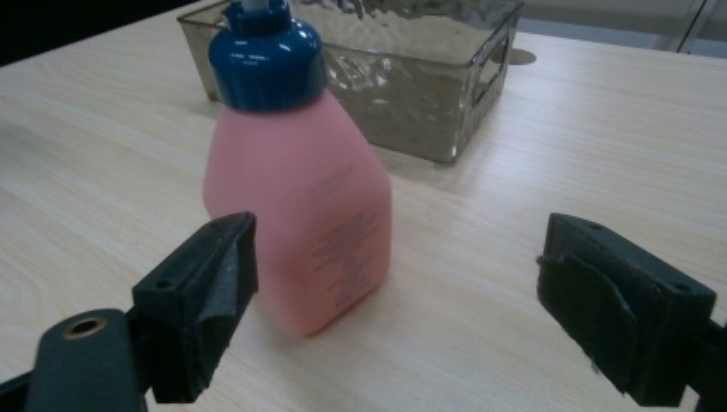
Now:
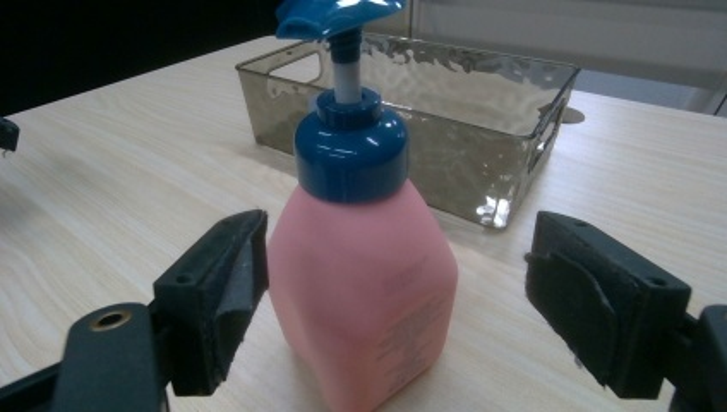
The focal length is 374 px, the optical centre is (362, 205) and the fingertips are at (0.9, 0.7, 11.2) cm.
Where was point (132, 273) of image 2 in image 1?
[85, 229]
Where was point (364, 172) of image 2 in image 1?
[279, 79]
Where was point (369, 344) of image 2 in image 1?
[302, 252]
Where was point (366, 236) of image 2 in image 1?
[287, 143]
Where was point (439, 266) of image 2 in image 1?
[367, 178]
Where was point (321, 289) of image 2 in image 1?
[251, 200]
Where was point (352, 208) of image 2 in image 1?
[271, 117]
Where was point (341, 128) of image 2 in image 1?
[252, 35]
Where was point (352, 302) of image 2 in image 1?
[280, 210]
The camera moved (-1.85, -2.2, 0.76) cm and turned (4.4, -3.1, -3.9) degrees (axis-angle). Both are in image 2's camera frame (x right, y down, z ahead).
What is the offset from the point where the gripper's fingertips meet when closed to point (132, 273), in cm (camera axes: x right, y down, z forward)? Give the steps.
Same point in image 1: (85, 229)
Lens distortion: small
Corrected for the turn = (85, 229) rotated by (-4.4, 3.1, 3.9) degrees = (112, 239)
Shift in y = 239 - 273 = -34 px
Pixels from centre = 239 - 205 = 34 px
Depth = (focal length * move down - pixels from centre * move ahead) / shift = (374 * (-2.2) - 34 * 0.76) / (-34) = (-822.8 - 25.84) / (-34) = -848.64 / (-34) = 25.0 cm
Right of the camera = (x - centre x) * depth / focal length = (132 - 362) * 25.0 / 374 = -15.4 cm
Down from the camera = (y - centre y) * depth / focal length = (273 - 205) * 25.0 / 374 = 4.5 cm
Offset = (right, down, depth) - fingertips = (-15.4, 4.5, 25.0) - (0.9, 0.7, 11.2) = (-16.3, 3.8, 13.8) cm
If I closed now, would that point be between the fingertips? no
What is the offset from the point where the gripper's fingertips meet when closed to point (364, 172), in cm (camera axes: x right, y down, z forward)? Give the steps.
Same point in image 1: (279, 79)
Lens distortion: small
Corrected for the turn = (279, 79) rotated by (-4.4, 3.1, 3.9) degrees = (309, 107)
Shift in y = 107 - 172 = -65 px
Pixels from centre = 107 - 205 = -98 px
Depth = (focal length * move down - pixels from centre * move ahead) / shift = (374 * (-2.2) - (-98) * 0.76) / (-65) = (-822.8 - (-74.48)) / (-65) = -748.32 / (-65) = 11.5 cm
Right of the camera = (x - centre x) * depth / focal length = (364 - 362) * 11.5 / 374 = 0.1 cm
Down from the camera = (y - centre y) * depth / focal length = (172 - 205) * 11.5 / 374 = -1.0 cm
Offset = (right, down, depth) - fingertips = (0.1, -1.0, 11.5) - (0.9, 0.7, 11.2) = (-0.8, -1.7, 0.3) cm
If I closed now, would that point be between the fingertips? maybe
